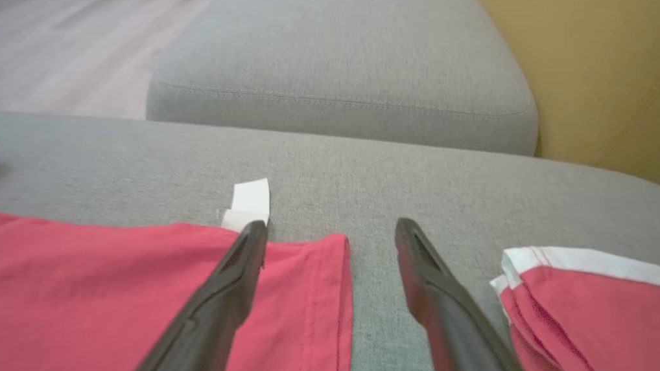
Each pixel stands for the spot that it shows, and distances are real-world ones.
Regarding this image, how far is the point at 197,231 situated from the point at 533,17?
598mm

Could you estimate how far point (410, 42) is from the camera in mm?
462

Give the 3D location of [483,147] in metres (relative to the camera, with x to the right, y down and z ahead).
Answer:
(0.196, -0.048, 0.413)

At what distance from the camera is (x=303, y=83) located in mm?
408

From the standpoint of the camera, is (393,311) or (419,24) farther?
(419,24)

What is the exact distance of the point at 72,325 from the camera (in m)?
0.146

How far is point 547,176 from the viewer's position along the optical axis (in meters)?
0.281

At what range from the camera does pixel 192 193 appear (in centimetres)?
22.1

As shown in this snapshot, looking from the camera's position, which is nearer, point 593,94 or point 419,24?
point 593,94

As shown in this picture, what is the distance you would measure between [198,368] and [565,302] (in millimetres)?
147

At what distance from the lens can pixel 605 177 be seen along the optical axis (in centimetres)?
29.6

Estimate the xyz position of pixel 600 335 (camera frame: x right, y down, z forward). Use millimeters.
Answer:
(106, 59, 119)

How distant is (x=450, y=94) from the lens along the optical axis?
1.332 feet

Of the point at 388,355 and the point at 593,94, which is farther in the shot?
the point at 593,94

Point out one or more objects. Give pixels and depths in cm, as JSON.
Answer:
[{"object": "hem", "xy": [325, 268], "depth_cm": 17.4}, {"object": "white tag", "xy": [250, 199], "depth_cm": 21.9}]

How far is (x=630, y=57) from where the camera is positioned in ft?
1.089

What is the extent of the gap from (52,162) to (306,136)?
0.668 ft

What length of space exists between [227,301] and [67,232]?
6.69 inches
